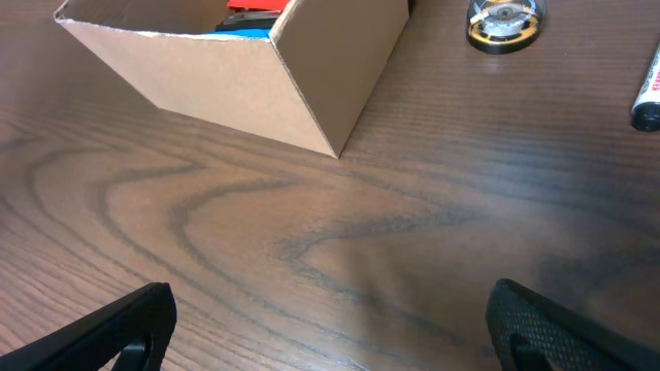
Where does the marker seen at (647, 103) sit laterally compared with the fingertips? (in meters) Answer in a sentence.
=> The arm's lateral step to align the jaws with the marker seen at (647, 103) is 0.16 m to the right.
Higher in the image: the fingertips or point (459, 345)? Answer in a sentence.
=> In the image, the fingertips appear higher than point (459, 345).
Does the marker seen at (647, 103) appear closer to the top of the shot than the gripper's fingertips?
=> Yes.
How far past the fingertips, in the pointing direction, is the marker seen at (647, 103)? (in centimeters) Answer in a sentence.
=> The forward offset of the marker seen at (647, 103) from the gripper's fingertips along the approach axis is 10 cm.
